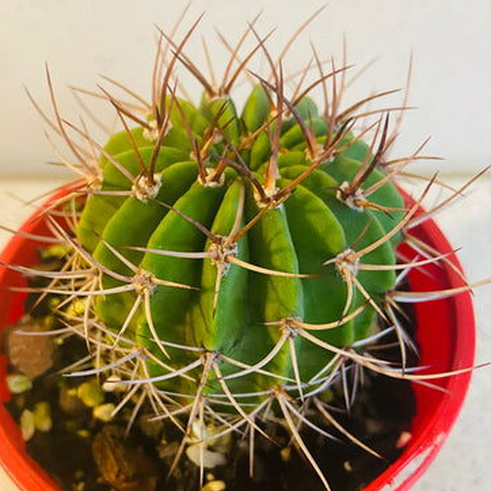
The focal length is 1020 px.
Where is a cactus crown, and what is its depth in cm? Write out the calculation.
Position in the image: (236, 246)
Endpoints: (208, 445), (252, 26)
Size in the image = sqrt((252 - 208)**2 + (445 - 26)**2) = 421 px
Actual size ~ 9.7 cm
Distance = focal length * actual size / size in the image = 1020 * 9.7 / 421 = 23.5 cm
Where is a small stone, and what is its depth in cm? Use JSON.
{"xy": [125, 465], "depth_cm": 26.8}
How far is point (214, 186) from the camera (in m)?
0.225
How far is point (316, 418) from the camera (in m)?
0.277
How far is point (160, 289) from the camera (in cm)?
22.4
